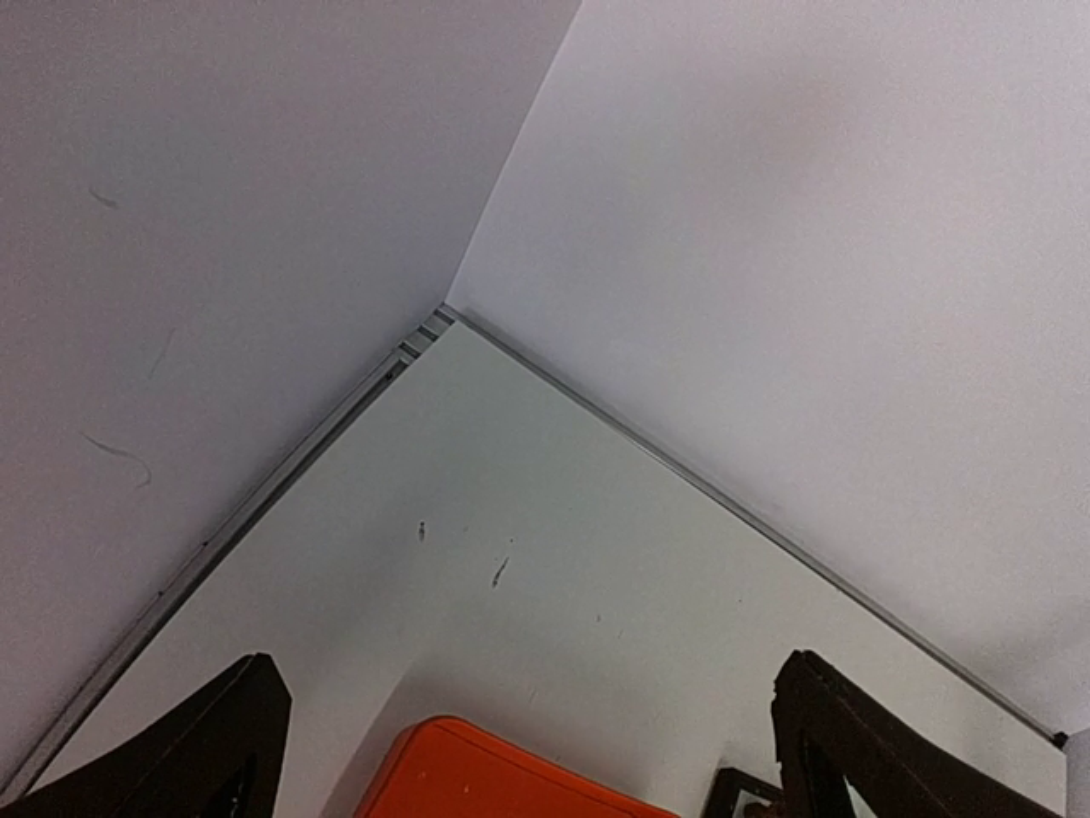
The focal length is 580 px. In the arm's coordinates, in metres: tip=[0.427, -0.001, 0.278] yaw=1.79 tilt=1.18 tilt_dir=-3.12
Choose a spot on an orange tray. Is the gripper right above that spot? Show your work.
Orange tray: pixel (445, 767)
Spot straight below the gripper: (333, 761)
Error right in the image ≈ 0.068 m
Error up in the image ≈ 0.004 m
Image right, in the arm's axes = (cos(yaw), sin(yaw)) = (cos(1.79), sin(1.79)) = (-0.217, 0.976)
Image up, in the arm's axes = (-sin(yaw), cos(yaw)) = (-0.976, -0.217)
Move = error right × image right + error up × image up = 0.068 × (-0.217, 0.976) + 0.004 × (-0.976, -0.217) = (-0.019, 0.066) m
Goal = tip + move = (0.427, -0.001) + (-0.019, 0.066) = (0.408, 0.065) m
Length of the move = √((-0.019)² + 0.066²) = 0.069 m
Lined up (within 0.02 m)? 0.069 ≥ 0.02, so no
